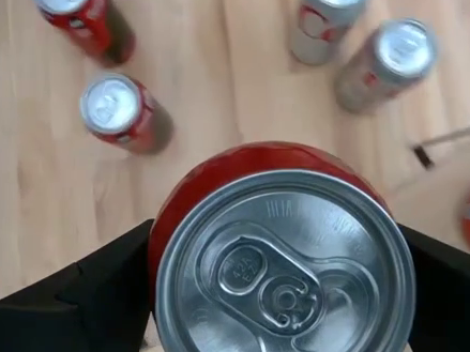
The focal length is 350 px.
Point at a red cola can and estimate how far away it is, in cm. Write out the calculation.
Location: (76, 5)
Opposite edges: (63, 30), (111, 0)
Span in the image = √((111 - 63)² + (30 - 0)²) = 57 px
Real span ≈ 5.5 cm
Depth = focal length × real span / span in the image = 350 × 5.5 / 57 = 33.8 cm
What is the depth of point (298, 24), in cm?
36.5
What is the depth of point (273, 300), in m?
0.072
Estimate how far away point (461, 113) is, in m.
0.422
